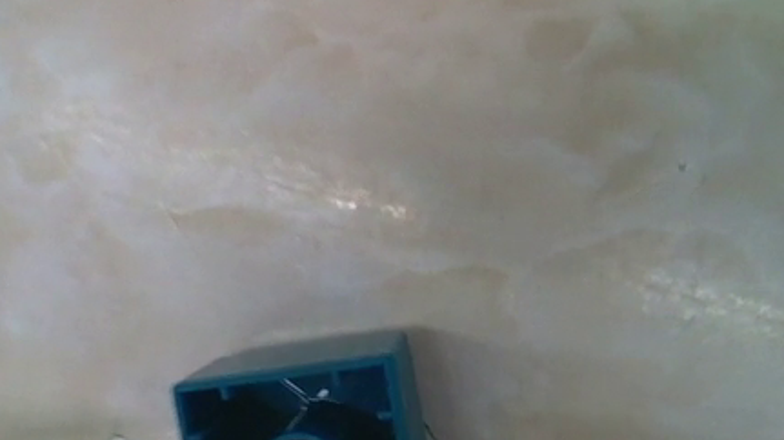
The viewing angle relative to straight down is 8°.
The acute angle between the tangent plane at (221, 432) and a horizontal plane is 69°.
